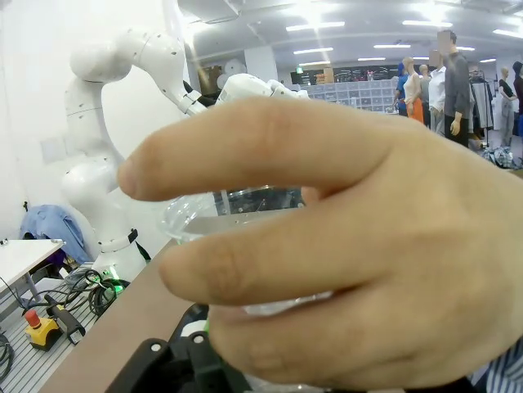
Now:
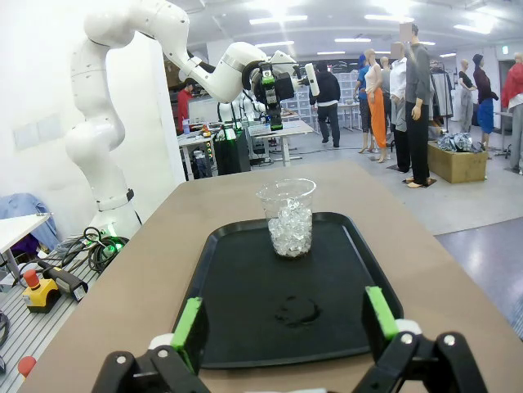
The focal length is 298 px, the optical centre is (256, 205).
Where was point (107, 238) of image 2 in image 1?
[107, 281]
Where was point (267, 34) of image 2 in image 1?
[304, 41]
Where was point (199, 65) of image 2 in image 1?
[198, 100]
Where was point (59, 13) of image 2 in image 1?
[80, 28]
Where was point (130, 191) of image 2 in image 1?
[133, 231]
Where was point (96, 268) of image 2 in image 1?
[95, 311]
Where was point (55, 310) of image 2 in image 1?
[55, 349]
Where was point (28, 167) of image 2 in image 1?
[56, 180]
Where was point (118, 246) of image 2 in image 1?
[118, 289]
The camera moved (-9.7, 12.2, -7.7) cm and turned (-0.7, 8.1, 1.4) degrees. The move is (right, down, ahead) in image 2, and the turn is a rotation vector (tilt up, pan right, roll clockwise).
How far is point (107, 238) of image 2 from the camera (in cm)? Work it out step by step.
Same point in image 1: (107, 281)
Lens distortion: too large to triangulate
Depth by eye ≈ 77.3 cm
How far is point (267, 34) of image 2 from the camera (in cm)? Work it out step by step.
Same point in image 1: (304, 41)
Lens distortion: too large to triangulate
Depth by eye ≈ 503.1 cm
